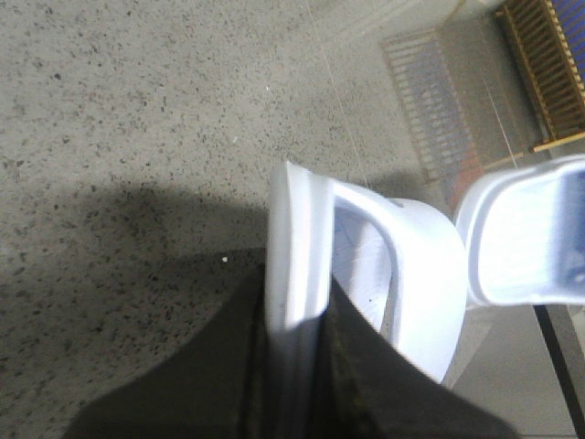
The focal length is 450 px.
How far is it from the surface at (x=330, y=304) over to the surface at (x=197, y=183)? About 163 millimetres.
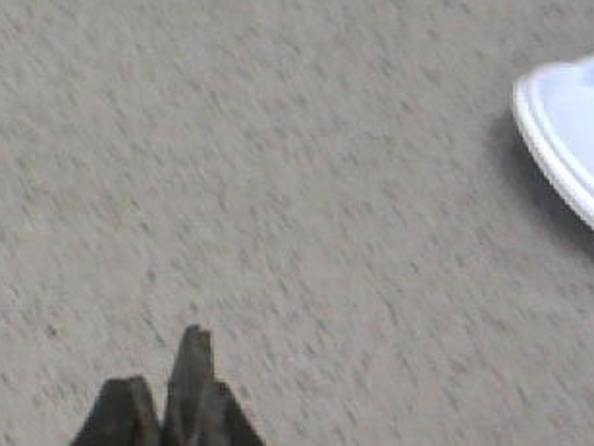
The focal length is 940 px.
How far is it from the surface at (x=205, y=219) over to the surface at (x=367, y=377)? About 85 millimetres.
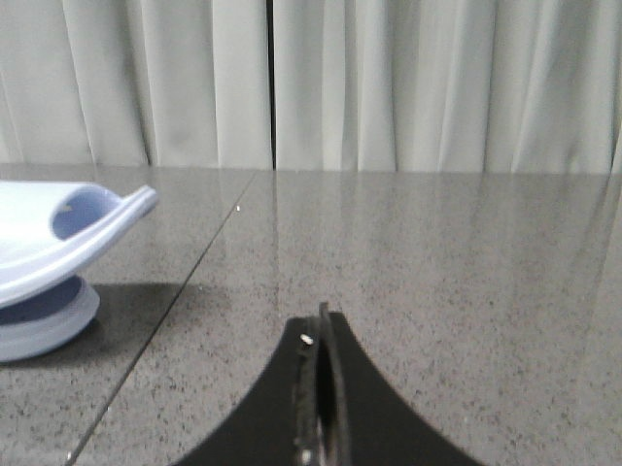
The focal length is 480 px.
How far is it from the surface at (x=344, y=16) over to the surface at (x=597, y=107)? About 385 millimetres.
